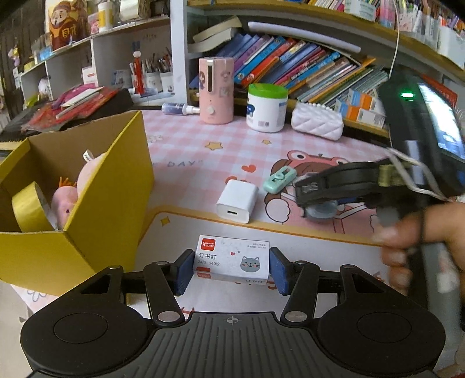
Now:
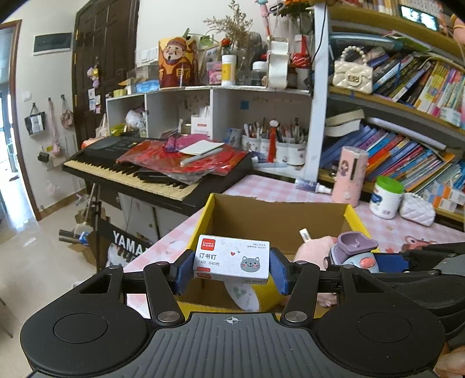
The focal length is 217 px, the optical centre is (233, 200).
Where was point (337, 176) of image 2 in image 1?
[199, 91]
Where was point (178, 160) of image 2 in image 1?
[56, 114]
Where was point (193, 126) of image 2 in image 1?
[84, 79]
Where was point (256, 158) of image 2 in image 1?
[138, 93]
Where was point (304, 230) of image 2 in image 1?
[86, 152]
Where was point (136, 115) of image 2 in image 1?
[45, 82]
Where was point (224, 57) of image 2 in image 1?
[99, 5]
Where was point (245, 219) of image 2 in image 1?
[53, 154]
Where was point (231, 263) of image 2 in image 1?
moved
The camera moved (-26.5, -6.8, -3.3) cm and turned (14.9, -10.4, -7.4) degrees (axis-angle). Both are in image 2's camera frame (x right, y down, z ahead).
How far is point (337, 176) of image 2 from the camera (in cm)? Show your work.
In image 1: (199, 91)
Lens distortion: too large to triangulate
Estimated depth ≈ 57.2 cm
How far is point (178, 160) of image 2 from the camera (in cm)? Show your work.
In image 1: (56, 114)
Lens distortion: too large to triangulate
Estimated depth ≈ 67.5 cm
